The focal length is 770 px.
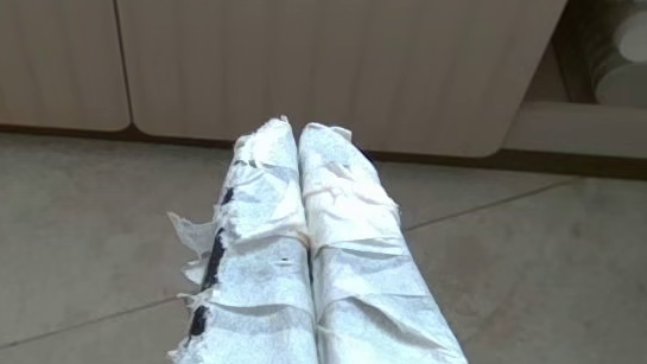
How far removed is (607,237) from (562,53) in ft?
0.734

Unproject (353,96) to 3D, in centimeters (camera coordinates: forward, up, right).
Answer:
(84.7, 9.0, 3.1)

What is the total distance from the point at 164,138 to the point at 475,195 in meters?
0.384

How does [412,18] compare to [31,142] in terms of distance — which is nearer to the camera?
[412,18]

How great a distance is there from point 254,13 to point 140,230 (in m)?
0.286

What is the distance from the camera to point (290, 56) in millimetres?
797

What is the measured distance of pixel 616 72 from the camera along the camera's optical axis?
0.901 metres

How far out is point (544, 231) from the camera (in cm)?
93.3

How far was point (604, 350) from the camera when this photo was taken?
84.6cm

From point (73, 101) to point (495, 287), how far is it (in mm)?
513

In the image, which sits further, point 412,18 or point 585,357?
point 585,357

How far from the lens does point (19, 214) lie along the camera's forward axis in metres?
0.868

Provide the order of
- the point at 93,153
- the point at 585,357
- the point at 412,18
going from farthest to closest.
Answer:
the point at 93,153 > the point at 585,357 > the point at 412,18

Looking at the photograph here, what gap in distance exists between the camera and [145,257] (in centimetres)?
85.0

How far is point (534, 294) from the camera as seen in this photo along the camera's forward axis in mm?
880

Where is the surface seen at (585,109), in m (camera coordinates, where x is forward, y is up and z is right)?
(0.904, 0.079, 0.289)

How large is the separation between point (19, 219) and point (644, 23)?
0.707 m

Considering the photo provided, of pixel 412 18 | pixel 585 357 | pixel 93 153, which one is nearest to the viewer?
pixel 412 18

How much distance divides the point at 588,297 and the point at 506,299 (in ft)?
0.299

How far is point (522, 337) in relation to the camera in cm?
84.3

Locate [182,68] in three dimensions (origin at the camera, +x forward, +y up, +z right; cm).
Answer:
(81.4, 11.9, -14.8)

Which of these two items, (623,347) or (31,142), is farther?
(31,142)

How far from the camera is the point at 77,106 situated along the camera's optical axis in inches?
33.92
